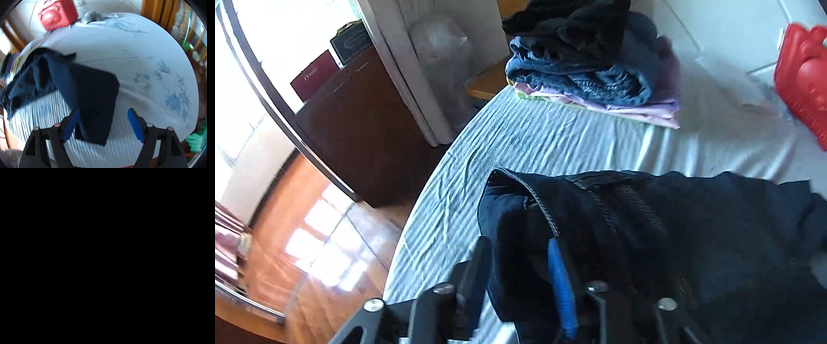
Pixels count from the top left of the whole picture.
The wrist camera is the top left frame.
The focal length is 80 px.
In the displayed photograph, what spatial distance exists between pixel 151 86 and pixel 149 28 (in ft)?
1.239

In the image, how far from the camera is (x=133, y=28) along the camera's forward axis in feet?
1.014

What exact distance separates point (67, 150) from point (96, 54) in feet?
1.064

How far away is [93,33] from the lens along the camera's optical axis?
0.311 m

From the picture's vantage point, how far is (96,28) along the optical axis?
324 mm

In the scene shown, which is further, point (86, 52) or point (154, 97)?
point (86, 52)

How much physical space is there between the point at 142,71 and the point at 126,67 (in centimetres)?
5.1

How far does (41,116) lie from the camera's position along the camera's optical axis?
7.94 inches

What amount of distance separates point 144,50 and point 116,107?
0.231 metres

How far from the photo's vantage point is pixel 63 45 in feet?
1.007

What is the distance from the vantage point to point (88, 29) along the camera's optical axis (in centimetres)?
33.0

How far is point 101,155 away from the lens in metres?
0.151

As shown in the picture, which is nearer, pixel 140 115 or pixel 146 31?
pixel 140 115

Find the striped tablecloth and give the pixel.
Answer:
[129,51]

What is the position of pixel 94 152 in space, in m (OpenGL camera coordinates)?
(-0.023, -0.171, -0.156)

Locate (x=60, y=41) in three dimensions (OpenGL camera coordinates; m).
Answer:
(-0.229, 0.248, -0.327)

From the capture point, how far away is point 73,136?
6.91 inches

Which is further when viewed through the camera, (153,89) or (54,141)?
(153,89)
